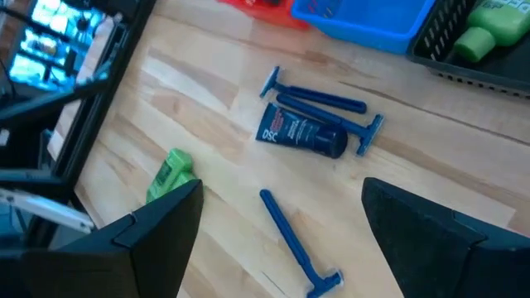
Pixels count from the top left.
(1) Suppose a hand passes sideways just in front of the lens, blocking the dark-blue tube later than the green bottle @ column 499, row 19. From which side, right or left, did it enter?
Solution: right
(2) If the green bottle @ column 499, row 19 and the dark-blue tube were both pushed rightward across the camera's view, which of the green bottle @ column 499, row 19 or the dark-blue tube would be in the lead?
Solution: the green bottle
